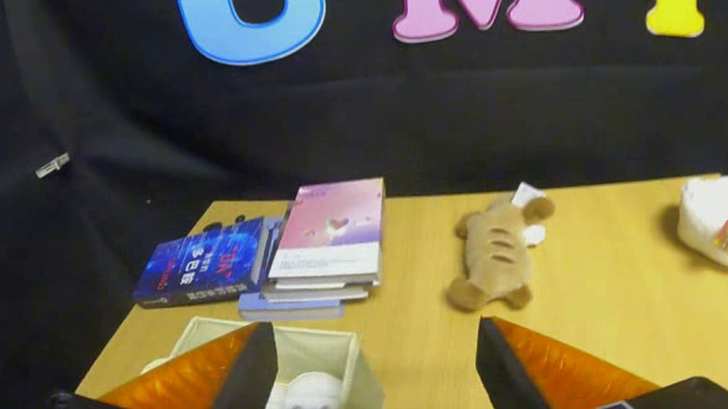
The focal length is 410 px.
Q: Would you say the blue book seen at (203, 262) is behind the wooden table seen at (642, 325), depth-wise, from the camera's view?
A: Yes
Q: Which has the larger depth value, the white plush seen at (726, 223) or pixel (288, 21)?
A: Pixel (288, 21)
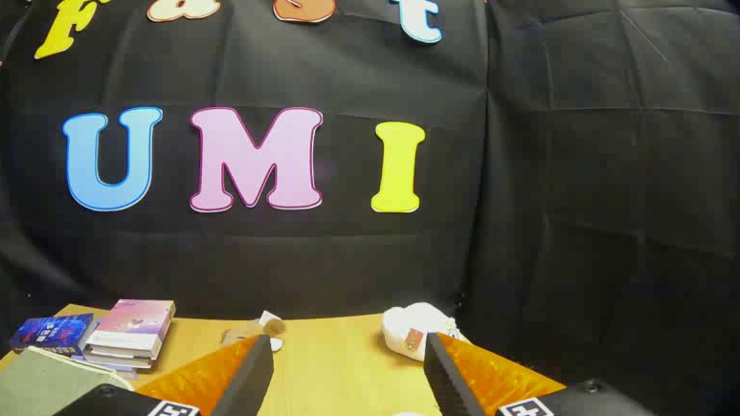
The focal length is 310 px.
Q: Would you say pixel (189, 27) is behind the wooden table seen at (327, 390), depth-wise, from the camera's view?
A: Yes
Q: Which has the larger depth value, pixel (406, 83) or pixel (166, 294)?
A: Pixel (406, 83)
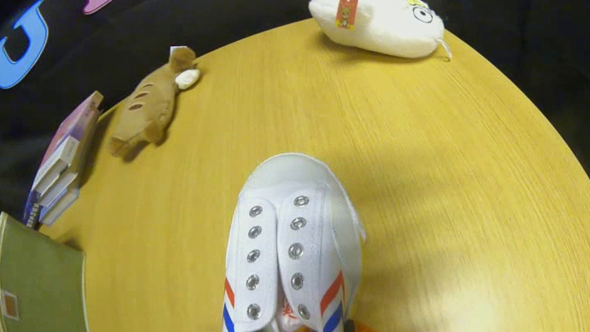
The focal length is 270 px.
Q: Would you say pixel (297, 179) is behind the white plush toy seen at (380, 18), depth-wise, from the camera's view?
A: No
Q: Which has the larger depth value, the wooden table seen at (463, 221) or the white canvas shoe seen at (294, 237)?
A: The wooden table
